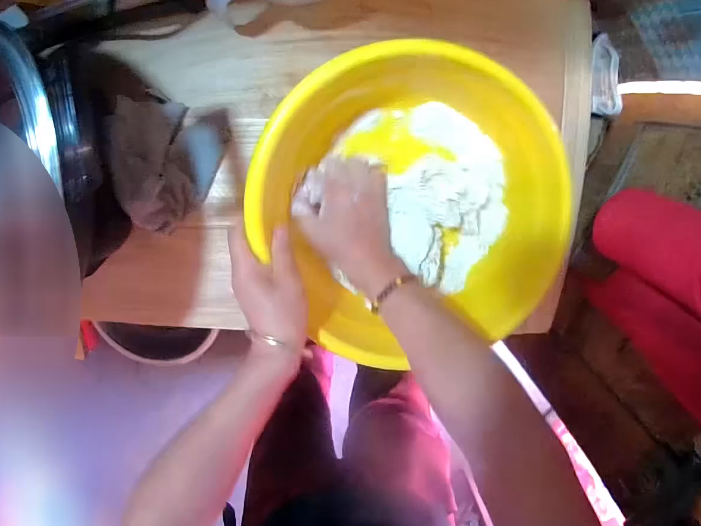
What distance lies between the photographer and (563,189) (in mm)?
306

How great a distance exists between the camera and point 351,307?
1.206 ft

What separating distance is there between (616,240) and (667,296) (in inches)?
4.33

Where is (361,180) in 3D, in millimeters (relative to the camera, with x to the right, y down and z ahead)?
(11, -82, 358)

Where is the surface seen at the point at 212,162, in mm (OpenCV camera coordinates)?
(-154, -114, 381)

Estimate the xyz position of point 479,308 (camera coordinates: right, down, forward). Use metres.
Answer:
(0.142, 0.048, 0.387)

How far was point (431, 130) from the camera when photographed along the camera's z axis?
38.6 centimetres

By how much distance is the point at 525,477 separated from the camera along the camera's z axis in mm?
213

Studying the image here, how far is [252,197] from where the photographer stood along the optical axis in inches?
11.62

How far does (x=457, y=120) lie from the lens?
1.269ft

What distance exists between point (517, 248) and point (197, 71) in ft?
1.323

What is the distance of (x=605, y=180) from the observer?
568 millimetres

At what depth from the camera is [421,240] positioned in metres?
0.385

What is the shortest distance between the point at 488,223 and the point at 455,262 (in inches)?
2.42

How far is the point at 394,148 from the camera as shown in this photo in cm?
39.3
